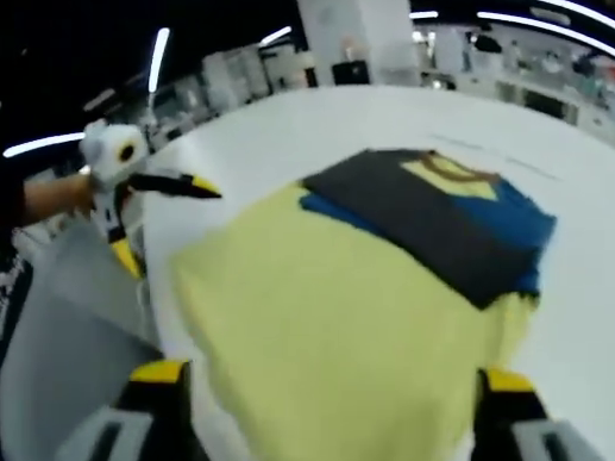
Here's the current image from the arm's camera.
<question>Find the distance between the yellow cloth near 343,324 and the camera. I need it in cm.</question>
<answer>Roughly 18.9 centimeters from the viewpoint.</answer>
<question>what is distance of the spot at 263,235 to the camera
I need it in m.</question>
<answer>The depth is 0.312 meters.</answer>
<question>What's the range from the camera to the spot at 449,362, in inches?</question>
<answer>Maybe 5.4 inches.</answer>
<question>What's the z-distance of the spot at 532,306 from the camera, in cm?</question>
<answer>The spot at 532,306 sits about 13.8 centimeters away.</answer>
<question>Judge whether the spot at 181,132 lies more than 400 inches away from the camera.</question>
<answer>No.</answer>
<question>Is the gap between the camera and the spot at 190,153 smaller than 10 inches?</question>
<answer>No.</answer>
